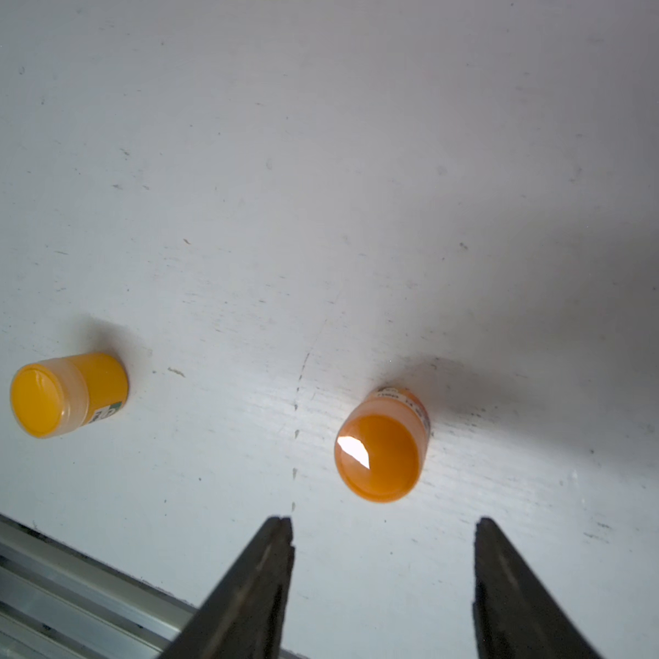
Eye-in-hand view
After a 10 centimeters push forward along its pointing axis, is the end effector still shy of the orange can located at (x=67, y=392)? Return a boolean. False
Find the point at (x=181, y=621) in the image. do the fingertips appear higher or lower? Higher
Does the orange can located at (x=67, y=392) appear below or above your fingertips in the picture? Above
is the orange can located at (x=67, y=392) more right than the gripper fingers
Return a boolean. False
